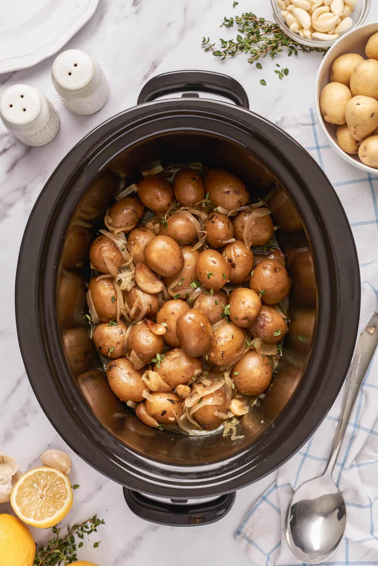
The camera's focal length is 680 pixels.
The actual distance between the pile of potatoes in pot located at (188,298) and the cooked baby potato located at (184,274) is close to 0.9 inches.
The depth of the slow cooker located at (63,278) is 23.1 inches.
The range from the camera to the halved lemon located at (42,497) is 26.4 inches.
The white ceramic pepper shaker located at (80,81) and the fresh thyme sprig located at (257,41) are 7.2 inches apart.
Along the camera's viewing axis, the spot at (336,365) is 21.6 inches out.
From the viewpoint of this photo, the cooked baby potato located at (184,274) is 24.7 inches away.
